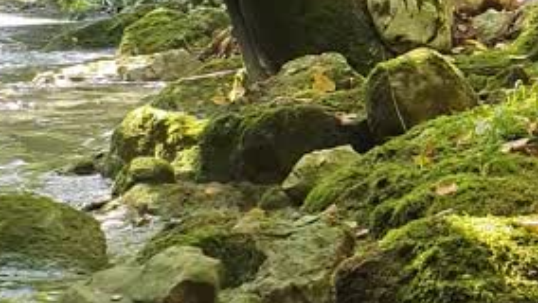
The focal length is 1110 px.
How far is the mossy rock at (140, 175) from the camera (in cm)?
673.4
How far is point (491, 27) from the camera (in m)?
8.36
